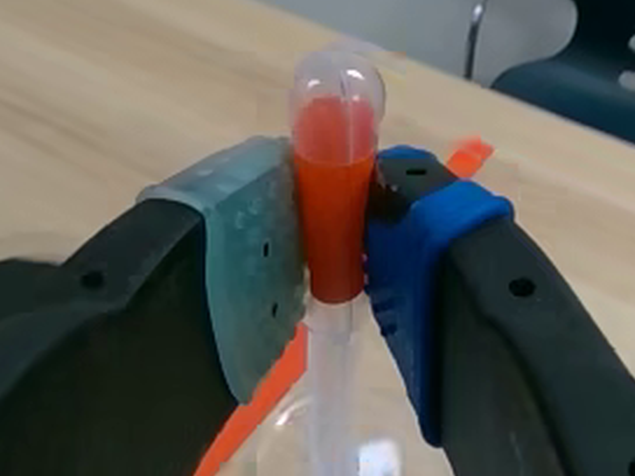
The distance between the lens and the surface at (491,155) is 0.575m.
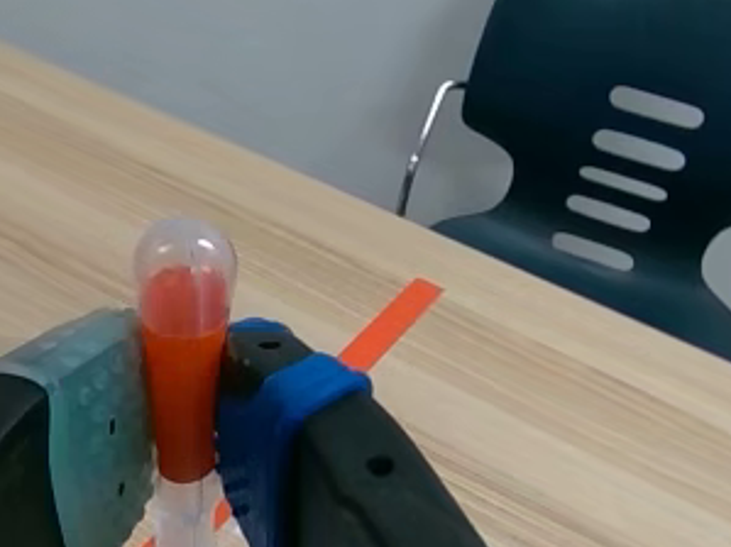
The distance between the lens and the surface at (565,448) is 0.522m.
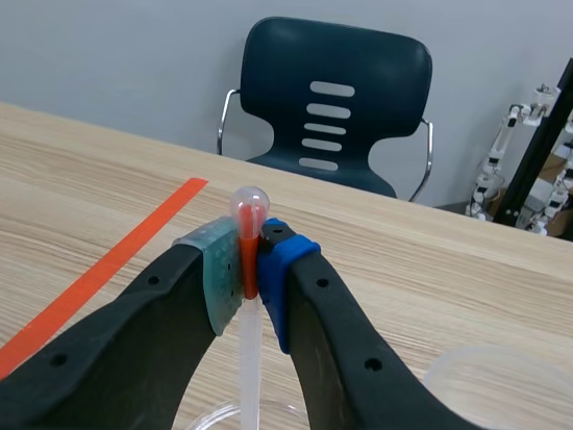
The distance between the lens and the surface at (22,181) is 0.390m.
